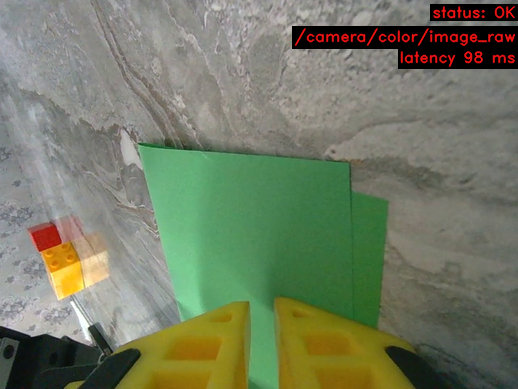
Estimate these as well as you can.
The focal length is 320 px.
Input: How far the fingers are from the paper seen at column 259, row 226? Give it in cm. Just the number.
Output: 2.8
